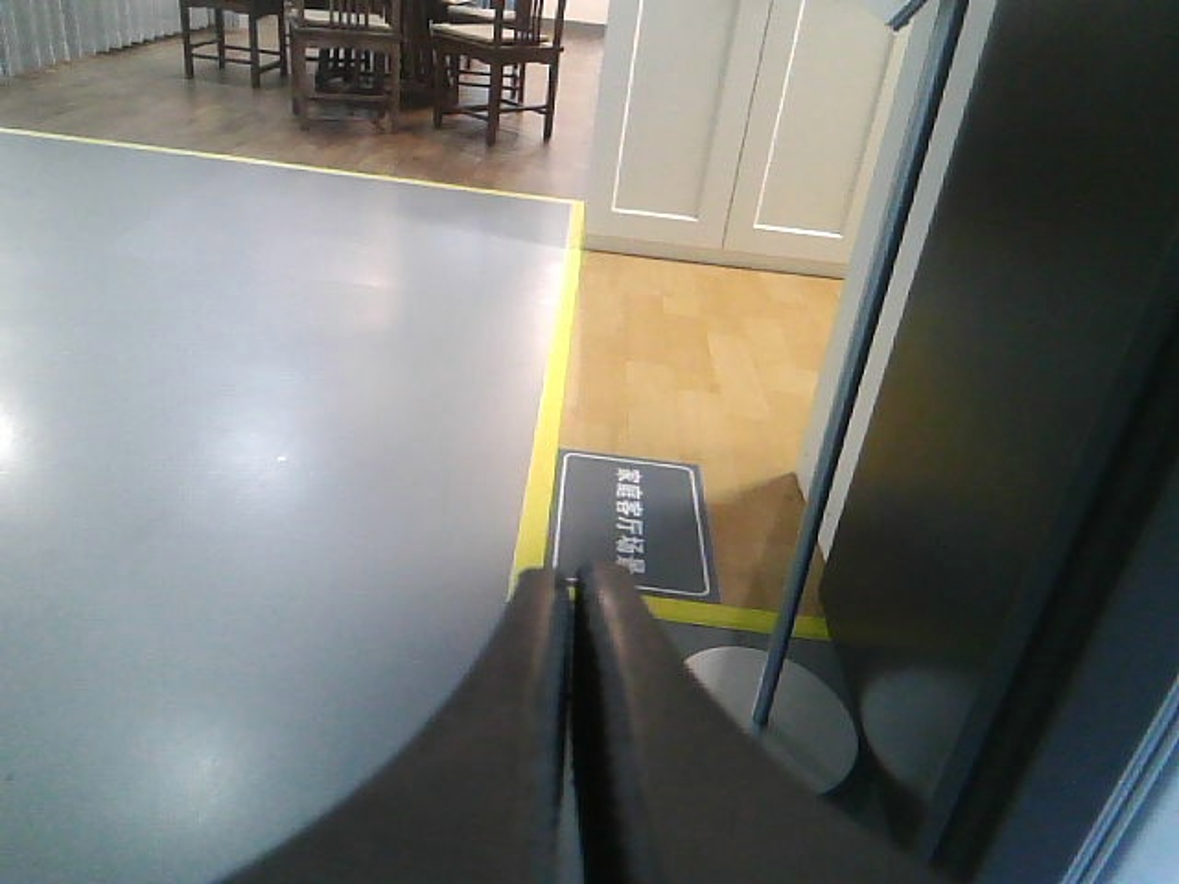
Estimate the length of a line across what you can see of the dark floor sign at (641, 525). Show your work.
Real size ≈ 29.2 cm
Endpoints: (553, 515), (707, 533)
Size in pixels = √((707 - 553)² + (533 - 515)²) = 155 px
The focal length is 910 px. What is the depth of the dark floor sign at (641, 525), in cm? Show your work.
Distance = focal length × real size / size in pixels = 910 × 29.2 / 155 = 171.4 cm
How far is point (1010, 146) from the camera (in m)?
1.025
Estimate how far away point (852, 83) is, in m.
2.859
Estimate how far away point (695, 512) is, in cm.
177.9
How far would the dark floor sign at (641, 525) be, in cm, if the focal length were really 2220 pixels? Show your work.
Distance = focal length × real size / size in pixels = 2220 × 29.2 / 155 = 418.2 cm
